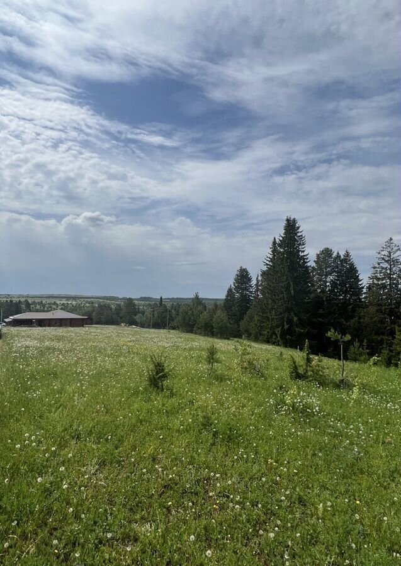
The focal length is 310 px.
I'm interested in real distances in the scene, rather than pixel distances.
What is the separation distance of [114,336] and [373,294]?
3474 cm

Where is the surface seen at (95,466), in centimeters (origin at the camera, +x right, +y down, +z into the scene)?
(-187, 327, 550)

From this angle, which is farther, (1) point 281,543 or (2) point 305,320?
(2) point 305,320

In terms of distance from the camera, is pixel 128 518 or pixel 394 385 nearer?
pixel 128 518

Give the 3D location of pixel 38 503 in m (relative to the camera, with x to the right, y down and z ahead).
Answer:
(-2.40, 3.26, 4.56)

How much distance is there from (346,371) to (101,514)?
13386 millimetres

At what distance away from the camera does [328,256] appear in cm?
5297

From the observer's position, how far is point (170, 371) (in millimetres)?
10938

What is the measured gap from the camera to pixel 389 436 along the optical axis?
286 inches

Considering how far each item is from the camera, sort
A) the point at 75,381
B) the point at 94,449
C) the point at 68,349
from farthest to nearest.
1. the point at 68,349
2. the point at 75,381
3. the point at 94,449

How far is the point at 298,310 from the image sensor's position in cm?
4631

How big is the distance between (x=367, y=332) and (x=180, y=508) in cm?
4470

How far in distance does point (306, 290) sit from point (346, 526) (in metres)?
45.0

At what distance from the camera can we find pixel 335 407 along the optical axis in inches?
351

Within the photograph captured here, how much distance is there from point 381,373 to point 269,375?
634cm

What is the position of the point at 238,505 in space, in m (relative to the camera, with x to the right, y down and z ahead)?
(0.60, 3.51, 4.86)

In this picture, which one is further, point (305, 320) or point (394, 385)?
point (305, 320)

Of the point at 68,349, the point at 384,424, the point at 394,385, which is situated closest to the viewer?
the point at 384,424

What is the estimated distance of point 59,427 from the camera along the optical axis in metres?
6.61

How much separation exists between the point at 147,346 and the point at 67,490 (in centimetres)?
1828

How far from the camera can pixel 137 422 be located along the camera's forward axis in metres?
7.19

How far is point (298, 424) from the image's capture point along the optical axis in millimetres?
7668

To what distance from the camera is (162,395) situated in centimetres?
891
